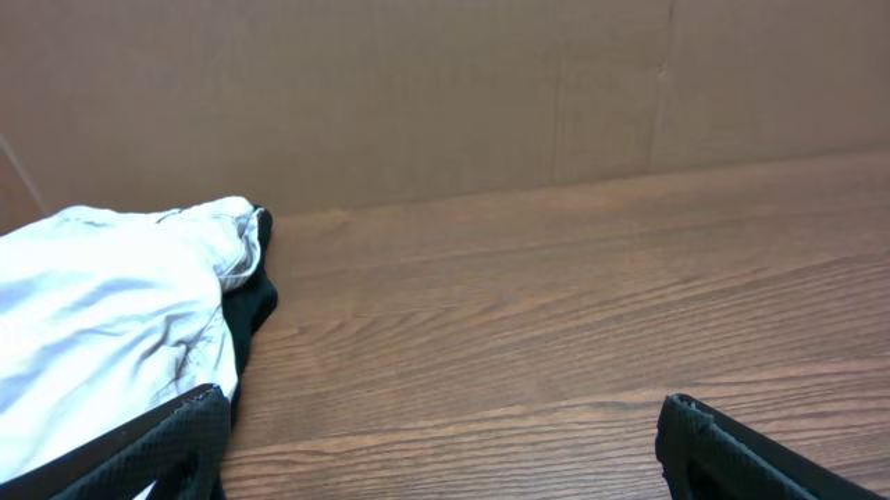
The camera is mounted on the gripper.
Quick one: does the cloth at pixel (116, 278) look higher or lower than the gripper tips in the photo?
higher
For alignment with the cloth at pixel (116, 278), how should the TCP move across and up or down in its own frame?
23.4 centimetres left, then 8.4 centimetres down
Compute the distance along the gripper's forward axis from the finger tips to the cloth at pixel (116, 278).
20.4 centimetres
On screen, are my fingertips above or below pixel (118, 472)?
above
